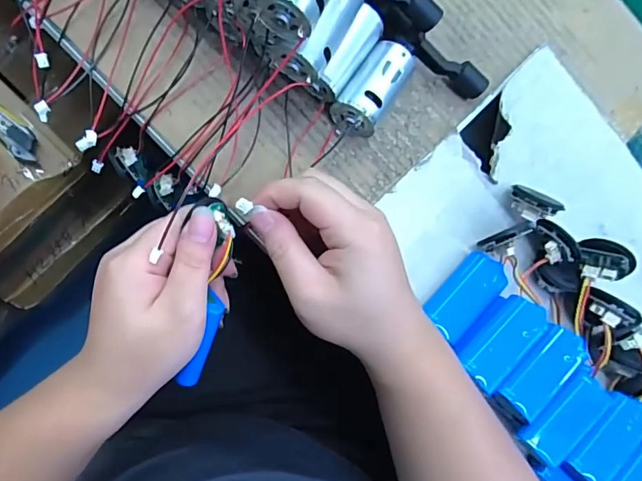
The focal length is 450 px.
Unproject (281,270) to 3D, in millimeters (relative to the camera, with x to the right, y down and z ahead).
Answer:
(-25, 18, 265)

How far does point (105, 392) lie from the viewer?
0.235 m

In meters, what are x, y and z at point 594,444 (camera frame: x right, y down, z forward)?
(0.191, 0.147, 0.345)

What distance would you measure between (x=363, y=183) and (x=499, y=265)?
0.116 m

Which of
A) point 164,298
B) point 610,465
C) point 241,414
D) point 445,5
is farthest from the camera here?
point 241,414

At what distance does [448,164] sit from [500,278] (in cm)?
9.3

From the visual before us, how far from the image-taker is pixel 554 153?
392 millimetres

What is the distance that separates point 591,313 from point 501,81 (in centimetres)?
18.9

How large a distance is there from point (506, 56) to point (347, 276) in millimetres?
253

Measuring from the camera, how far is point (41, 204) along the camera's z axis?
20.79 inches

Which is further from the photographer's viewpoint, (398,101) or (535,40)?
(535,40)

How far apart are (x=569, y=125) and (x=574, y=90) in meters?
0.030

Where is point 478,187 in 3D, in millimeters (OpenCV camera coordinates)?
(117, -39, 371)

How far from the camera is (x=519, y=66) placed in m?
0.389

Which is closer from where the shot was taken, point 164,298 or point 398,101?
point 164,298

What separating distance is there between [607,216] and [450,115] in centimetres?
15.6

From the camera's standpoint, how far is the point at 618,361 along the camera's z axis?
14.82 inches

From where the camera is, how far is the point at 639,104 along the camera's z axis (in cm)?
42.3

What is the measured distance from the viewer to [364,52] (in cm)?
32.6

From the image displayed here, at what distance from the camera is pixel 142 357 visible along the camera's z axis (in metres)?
0.234

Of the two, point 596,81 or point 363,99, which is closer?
point 363,99

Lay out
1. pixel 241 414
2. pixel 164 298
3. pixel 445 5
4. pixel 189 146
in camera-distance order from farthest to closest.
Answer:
1. pixel 241 414
2. pixel 445 5
3. pixel 189 146
4. pixel 164 298

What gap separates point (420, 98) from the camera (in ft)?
1.200
